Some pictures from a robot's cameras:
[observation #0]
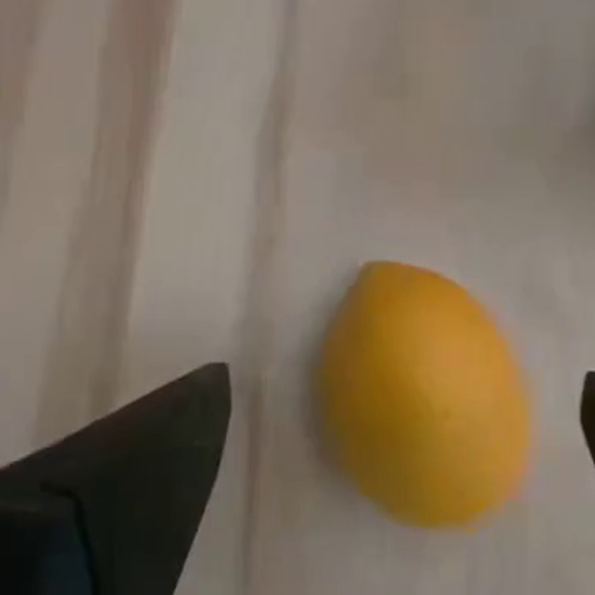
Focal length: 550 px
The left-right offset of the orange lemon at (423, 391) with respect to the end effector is 0.005 m to the right.
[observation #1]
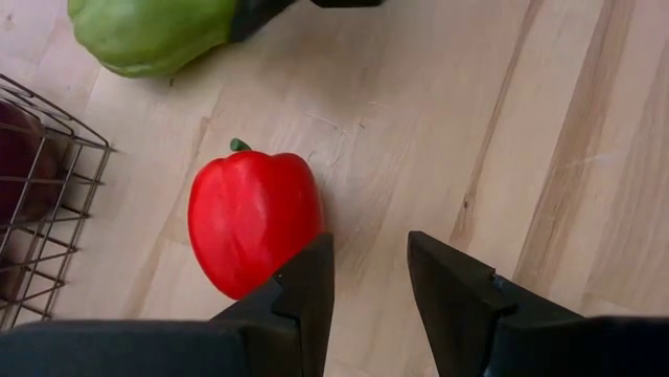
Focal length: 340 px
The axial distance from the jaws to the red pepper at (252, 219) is 0.056 m.
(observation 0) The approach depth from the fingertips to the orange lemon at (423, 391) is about 0.027 m.
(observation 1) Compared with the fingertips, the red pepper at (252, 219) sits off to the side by 0.052 m to the left.
